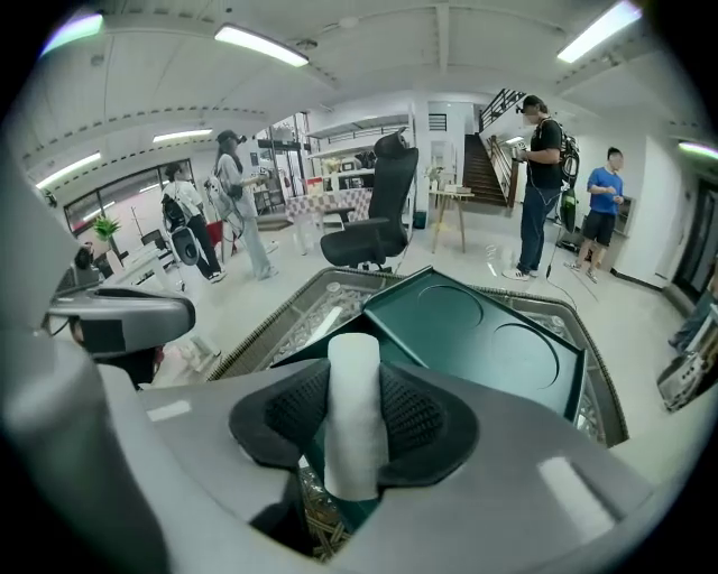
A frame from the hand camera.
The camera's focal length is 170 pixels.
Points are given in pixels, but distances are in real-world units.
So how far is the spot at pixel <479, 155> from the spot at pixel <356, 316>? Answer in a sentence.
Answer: The distance of the spot at pixel <479, 155> from the spot at pixel <356, 316> is about 6.66 m.
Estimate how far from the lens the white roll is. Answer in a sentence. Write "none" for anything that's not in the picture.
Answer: Relative to the camera, the white roll sits at a depth of 0.08 m.
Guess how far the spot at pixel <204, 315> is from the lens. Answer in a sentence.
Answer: The spot at pixel <204, 315> is at a depth of 1.42 m.
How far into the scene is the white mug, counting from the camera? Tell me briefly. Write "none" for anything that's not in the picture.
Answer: none
